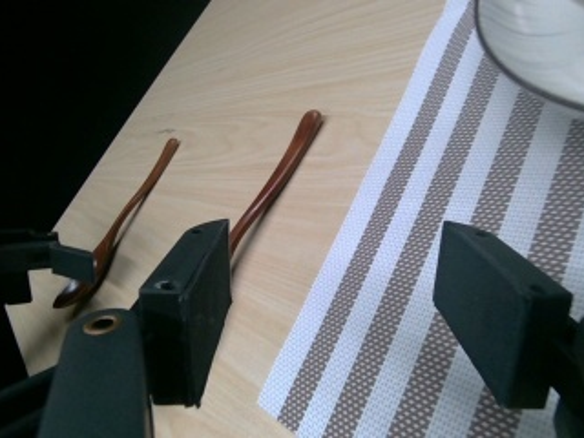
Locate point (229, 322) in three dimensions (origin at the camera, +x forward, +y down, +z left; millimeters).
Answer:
(206, 54, 33)

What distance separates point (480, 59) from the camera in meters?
0.186

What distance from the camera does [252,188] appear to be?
259mm

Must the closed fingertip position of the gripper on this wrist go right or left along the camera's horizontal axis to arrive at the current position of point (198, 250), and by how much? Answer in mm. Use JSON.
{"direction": "left", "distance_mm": 30}

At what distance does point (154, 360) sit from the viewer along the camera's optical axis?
73 millimetres

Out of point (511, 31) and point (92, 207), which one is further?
point (92, 207)

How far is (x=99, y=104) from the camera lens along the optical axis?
1114 mm

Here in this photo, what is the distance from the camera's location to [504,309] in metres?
0.073

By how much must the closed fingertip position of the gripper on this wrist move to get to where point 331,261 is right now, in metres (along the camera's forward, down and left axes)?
(0.069, 0.011, -0.008)

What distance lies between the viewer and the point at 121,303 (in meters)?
0.294

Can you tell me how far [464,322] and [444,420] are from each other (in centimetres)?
4.9

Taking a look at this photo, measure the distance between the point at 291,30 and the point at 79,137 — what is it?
3.117 ft

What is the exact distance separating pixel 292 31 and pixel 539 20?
0.784ft

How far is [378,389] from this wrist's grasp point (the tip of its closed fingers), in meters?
0.060

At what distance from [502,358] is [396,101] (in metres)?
0.164

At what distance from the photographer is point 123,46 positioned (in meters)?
1.118

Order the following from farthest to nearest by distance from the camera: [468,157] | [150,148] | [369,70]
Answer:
[150,148] → [369,70] → [468,157]

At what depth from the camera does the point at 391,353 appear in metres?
0.140

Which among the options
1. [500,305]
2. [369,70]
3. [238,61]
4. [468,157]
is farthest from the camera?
[238,61]

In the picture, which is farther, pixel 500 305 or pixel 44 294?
pixel 44 294

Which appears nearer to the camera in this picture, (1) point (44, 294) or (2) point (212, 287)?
(2) point (212, 287)

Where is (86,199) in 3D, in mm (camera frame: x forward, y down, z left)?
(504, -24, 262)

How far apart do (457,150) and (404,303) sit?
70mm

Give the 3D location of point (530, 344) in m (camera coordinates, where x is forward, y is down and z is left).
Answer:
(0.069, 0.022, -0.042)

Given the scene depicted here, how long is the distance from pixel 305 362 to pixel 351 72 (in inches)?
7.17

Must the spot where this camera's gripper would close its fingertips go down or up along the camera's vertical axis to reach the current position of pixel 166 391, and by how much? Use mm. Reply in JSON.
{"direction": "down", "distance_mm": 24}

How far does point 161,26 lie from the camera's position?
1.168m
